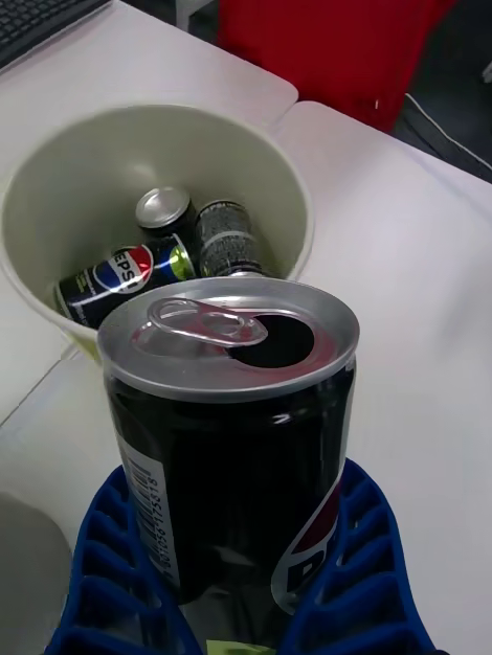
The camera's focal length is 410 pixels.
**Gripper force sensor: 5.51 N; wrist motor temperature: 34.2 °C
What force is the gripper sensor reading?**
The gripper force sensor reads 5.51 N.

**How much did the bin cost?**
The photo can't show what the bin cost, so I can't tell.

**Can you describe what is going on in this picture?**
A blue gripper is holding a dark drink can above a white table. Behind it is a pale round bin with several cans inside. Part of a keyboard and something red can be seen in the background.

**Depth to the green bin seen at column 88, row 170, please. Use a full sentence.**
From where the picture was taken, the green bin seen at column 88, row 170 is about 33.1 cm away.

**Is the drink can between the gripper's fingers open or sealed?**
It is open.

